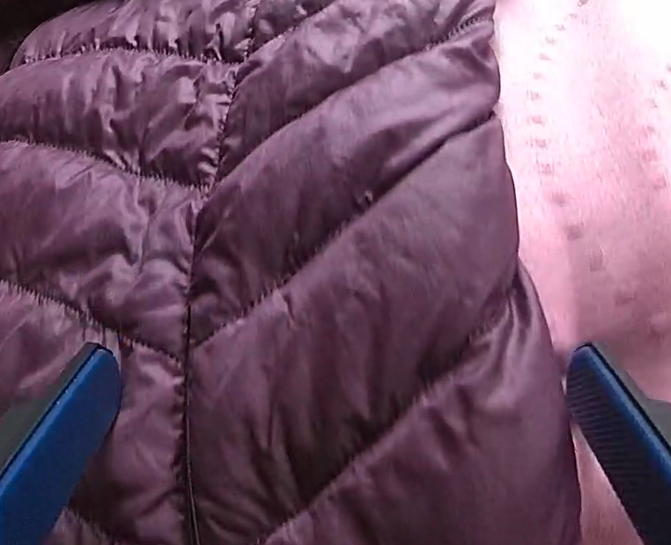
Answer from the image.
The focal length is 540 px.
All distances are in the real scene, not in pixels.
The Euclidean distance from pixel (492, 261) to pixel (460, 257) measures 0.3 in.
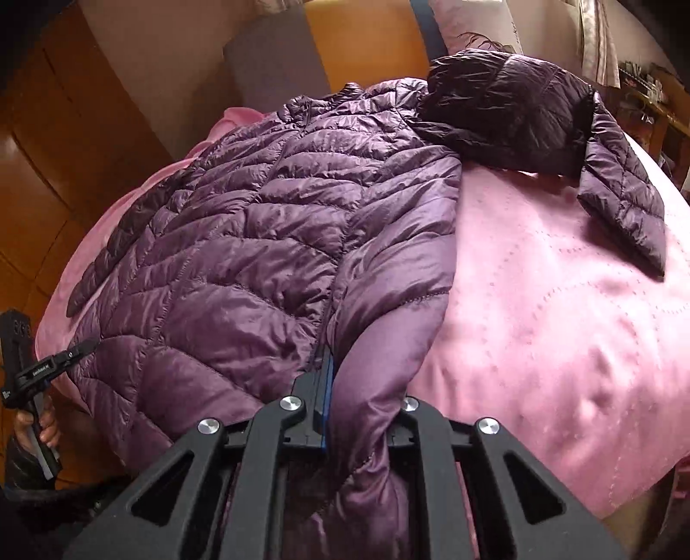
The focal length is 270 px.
The Euclidean distance from pixel (212, 82) to pixel (322, 396) measures 59.5 in.
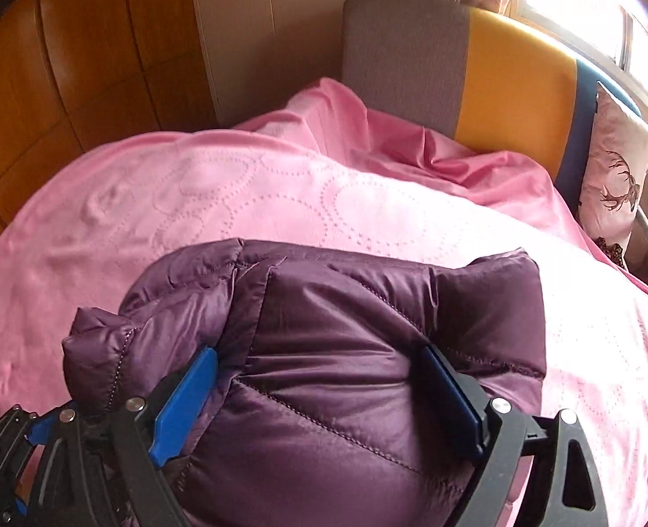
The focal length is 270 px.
The Euclidean distance from pixel (492, 337) to pixel (209, 87) measures 60.2 in.
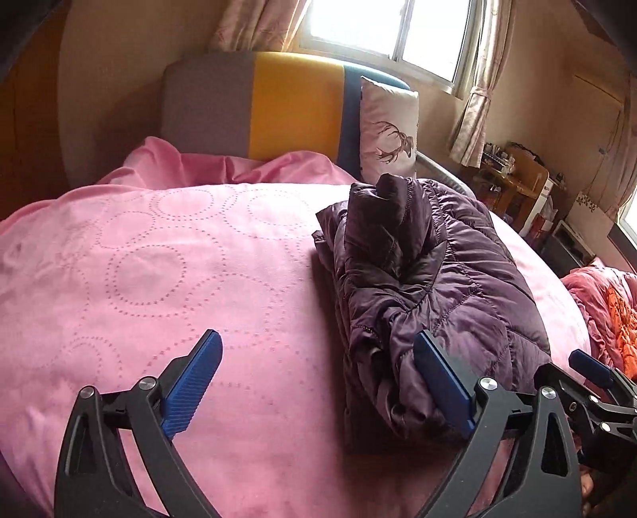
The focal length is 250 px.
The Euclidean distance from pixel (372, 475) to pixel (235, 155) measures 39.5 in.
